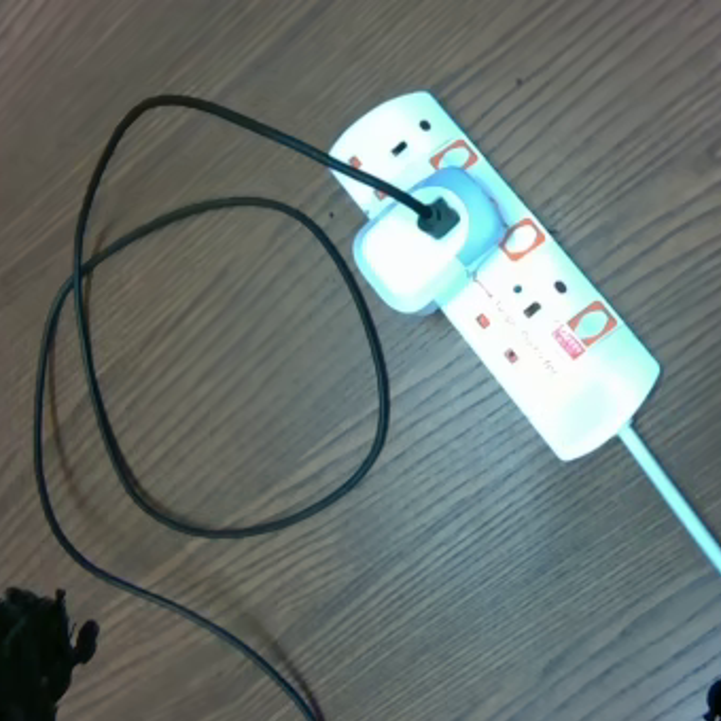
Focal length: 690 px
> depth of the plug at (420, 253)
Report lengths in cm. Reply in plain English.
The depth of the plug at (420, 253) is 31.6 cm.
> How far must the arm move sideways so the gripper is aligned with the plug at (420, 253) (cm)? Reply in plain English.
To be in line with the plug at (420, 253), the fingertips should slide 0.5 cm to the right.
